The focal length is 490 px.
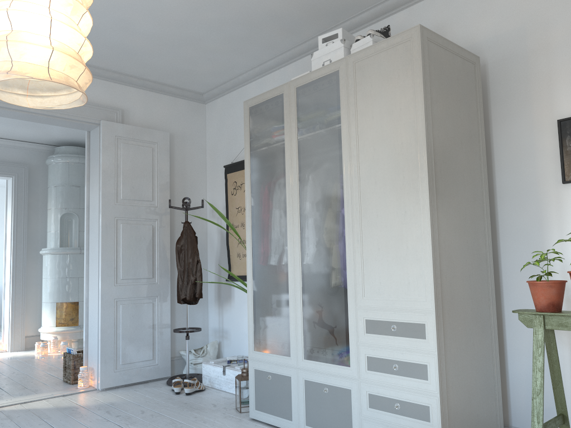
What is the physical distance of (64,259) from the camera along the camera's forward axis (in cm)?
649

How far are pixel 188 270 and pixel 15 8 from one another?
3091 mm

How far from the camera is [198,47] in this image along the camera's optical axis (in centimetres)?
406

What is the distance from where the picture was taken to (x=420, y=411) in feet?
7.70

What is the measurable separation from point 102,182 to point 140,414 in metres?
2.00

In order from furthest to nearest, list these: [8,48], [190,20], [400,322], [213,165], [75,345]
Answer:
[75,345]
[213,165]
[190,20]
[400,322]
[8,48]

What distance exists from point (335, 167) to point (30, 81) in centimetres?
384

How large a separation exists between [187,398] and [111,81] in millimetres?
2881

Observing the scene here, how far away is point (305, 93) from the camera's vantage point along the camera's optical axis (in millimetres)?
6011

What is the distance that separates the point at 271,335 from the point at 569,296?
139 inches

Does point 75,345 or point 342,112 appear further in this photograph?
point 75,345

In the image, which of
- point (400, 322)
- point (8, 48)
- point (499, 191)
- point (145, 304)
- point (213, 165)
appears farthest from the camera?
point (213, 165)

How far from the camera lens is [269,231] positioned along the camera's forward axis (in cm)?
586

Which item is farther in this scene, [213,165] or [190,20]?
[213,165]

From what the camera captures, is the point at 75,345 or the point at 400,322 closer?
the point at 400,322

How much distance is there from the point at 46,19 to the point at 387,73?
1.65m

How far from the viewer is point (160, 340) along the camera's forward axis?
4.57 m

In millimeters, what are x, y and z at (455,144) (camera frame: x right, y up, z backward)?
(884, 412, -2575)

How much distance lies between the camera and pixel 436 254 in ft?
7.73

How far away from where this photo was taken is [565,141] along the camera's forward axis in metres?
2.60

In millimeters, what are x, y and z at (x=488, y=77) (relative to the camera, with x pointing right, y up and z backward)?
(1206, 866, -2933)

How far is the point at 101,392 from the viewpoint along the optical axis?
163 inches

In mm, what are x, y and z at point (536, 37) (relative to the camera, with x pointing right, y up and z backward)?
(1390, 1030, -2737)
